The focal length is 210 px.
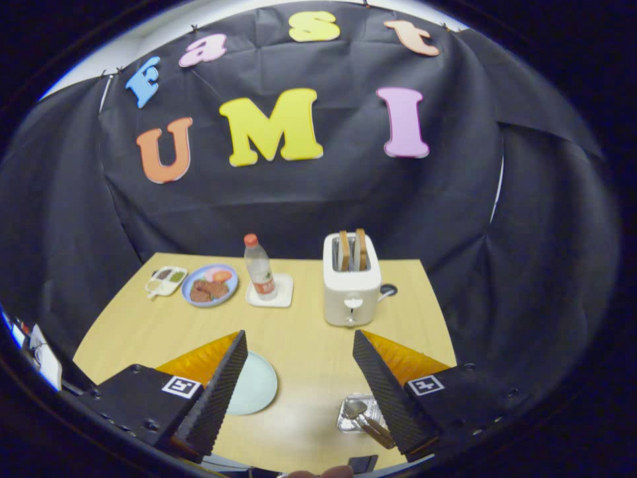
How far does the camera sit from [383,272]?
2.214ft

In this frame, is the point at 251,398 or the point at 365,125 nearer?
the point at 251,398

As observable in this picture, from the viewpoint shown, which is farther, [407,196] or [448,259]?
[448,259]

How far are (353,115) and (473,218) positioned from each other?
0.643 meters

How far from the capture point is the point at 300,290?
624mm

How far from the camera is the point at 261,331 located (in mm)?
483

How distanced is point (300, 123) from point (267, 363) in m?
0.781

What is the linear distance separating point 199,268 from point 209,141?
21.35 inches

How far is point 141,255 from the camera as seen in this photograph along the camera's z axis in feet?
2.972

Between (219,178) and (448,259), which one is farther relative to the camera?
(448,259)

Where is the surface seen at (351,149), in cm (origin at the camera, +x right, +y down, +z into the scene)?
(11.4, -34.2, 64.7)

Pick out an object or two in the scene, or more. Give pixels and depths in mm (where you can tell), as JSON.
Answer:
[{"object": "wire cutlery holder", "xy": [353, 414]}, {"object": "bench", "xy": [302, 332], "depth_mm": 484}, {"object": "white square coaster", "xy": [282, 297], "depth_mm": 587}]

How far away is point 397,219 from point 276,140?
0.544 m

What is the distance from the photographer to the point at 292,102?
567 millimetres

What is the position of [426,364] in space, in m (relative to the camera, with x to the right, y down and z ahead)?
(0.061, 0.077, 0.085)

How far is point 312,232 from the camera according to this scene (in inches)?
32.23

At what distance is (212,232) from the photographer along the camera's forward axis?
0.837 meters

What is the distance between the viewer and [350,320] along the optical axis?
460 mm
